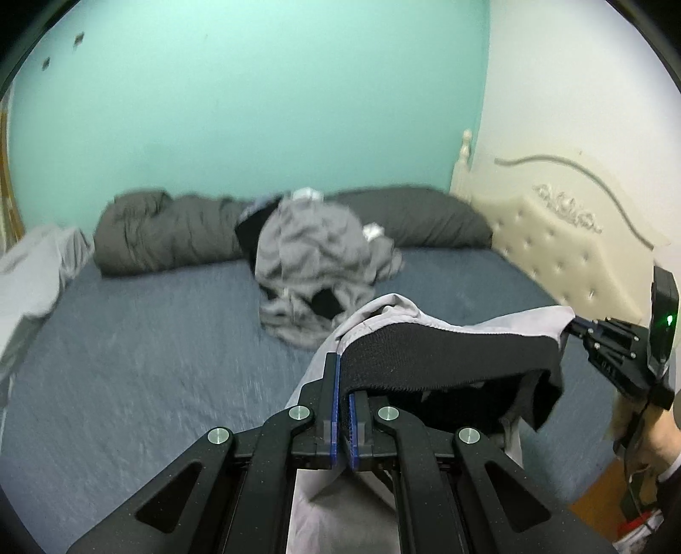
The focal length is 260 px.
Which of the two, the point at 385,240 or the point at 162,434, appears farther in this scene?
the point at 385,240

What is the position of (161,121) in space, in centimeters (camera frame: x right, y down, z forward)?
(-78.6, -73.2, 76.7)

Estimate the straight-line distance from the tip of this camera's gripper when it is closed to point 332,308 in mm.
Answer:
555

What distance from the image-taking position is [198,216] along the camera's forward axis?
0.81m

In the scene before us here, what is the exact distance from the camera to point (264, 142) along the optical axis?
100.5cm

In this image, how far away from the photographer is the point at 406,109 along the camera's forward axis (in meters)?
1.08

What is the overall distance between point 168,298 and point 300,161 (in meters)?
0.83

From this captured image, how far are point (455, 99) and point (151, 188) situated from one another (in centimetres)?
164.0

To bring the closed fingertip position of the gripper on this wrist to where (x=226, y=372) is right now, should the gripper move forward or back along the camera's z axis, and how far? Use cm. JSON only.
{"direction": "forward", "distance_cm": 38.8}

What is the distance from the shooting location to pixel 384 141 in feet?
3.82

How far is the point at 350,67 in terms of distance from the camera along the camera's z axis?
89.1 centimetres

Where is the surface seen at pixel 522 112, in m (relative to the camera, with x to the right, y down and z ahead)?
(0.910, -0.882, 0.845)

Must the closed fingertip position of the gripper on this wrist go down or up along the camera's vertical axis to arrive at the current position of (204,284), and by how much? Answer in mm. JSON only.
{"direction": "up", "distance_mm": 49}

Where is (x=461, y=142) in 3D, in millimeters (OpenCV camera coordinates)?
(705, -858, 1245)

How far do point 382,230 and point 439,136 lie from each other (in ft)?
2.46

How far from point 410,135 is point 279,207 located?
0.87m

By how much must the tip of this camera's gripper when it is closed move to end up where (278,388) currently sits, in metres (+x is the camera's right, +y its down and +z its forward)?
(-0.130, 0.175, 0.379)

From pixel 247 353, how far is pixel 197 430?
0.23 m

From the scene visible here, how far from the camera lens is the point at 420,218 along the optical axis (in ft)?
3.46

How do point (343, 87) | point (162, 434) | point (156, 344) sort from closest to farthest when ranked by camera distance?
point (162, 434)
point (156, 344)
point (343, 87)

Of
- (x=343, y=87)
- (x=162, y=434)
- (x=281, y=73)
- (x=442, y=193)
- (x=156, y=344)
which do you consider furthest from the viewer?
(x=442, y=193)

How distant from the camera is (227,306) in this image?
27.31 inches

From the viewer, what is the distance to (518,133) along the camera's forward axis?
0.92 metres

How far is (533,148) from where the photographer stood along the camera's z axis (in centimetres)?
80.7

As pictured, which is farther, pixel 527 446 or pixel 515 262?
pixel 515 262

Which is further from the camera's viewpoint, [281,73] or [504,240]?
[504,240]

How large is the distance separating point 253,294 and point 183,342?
261 millimetres
